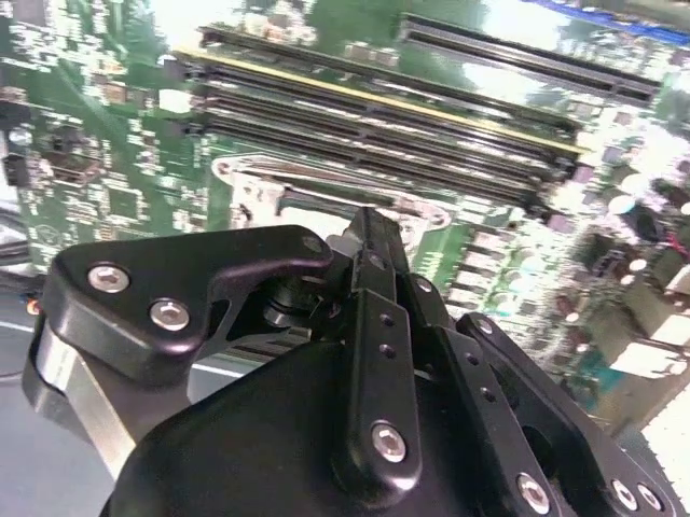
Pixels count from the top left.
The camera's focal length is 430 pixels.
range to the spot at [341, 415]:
6.8 cm
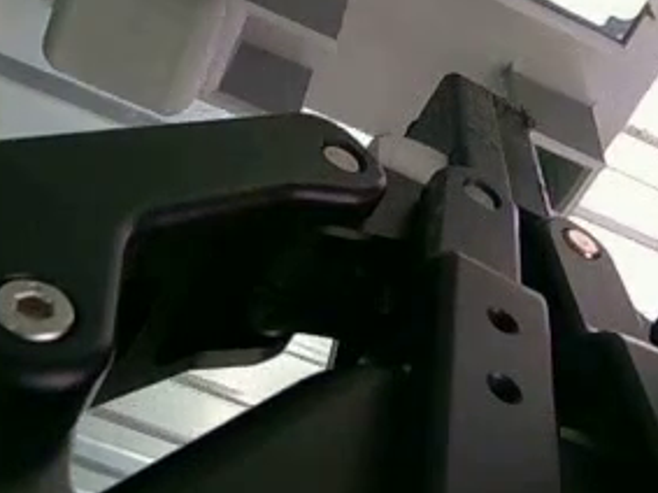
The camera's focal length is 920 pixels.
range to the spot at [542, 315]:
9.8 cm
